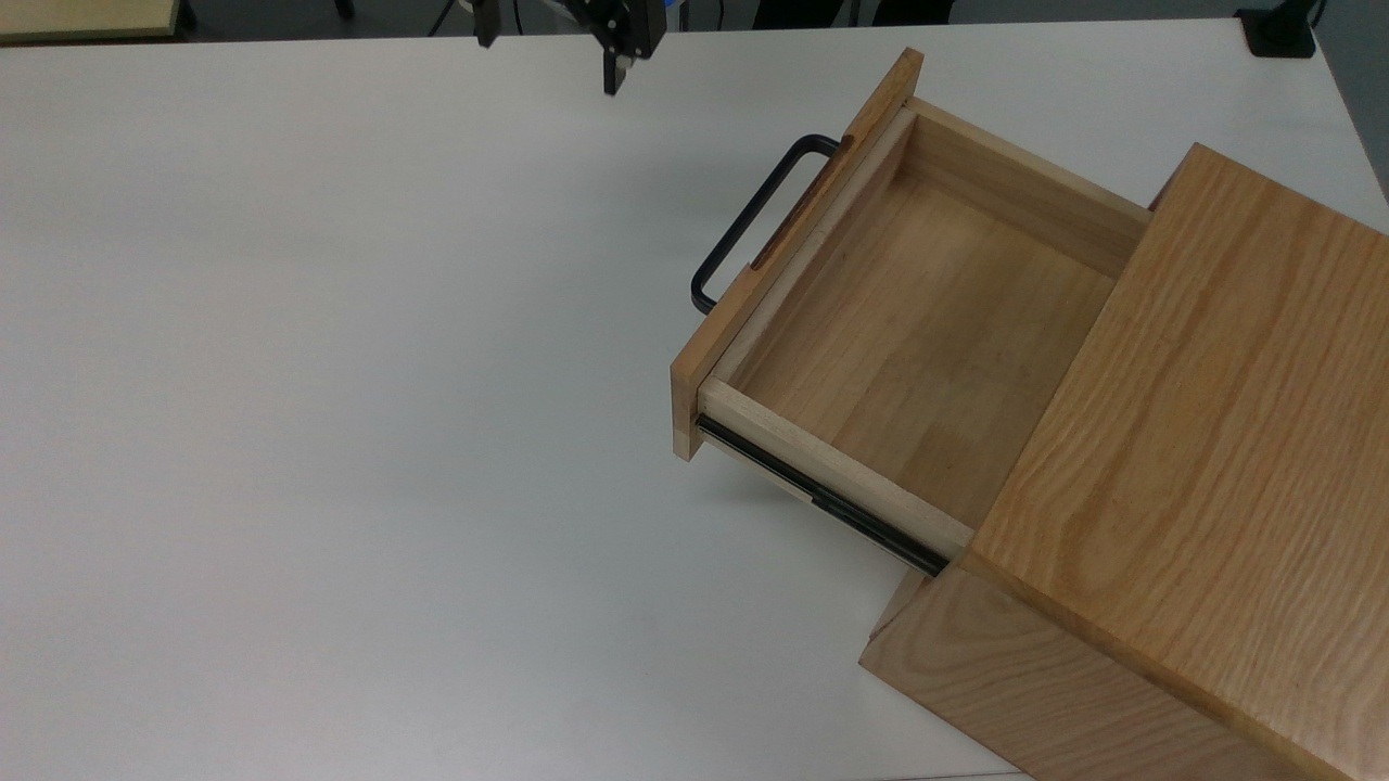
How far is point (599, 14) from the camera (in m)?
0.590
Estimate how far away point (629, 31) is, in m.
0.587
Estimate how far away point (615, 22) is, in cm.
61.3
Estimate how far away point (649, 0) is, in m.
0.578
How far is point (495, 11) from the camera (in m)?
0.644
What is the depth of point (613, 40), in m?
0.600
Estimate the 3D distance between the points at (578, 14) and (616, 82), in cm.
6.0
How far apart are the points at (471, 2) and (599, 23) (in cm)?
10.1
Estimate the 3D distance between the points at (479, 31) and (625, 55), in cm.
10.8
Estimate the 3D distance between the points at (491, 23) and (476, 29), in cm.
1.2
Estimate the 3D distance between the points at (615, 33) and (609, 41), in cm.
0.7
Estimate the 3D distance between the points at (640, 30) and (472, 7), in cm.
12.9
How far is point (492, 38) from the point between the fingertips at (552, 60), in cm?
4.4
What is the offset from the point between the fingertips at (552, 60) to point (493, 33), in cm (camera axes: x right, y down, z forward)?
-4.0, -1.8, -0.1
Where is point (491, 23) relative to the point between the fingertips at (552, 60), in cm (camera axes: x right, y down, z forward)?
-4.0, -2.1, -0.9
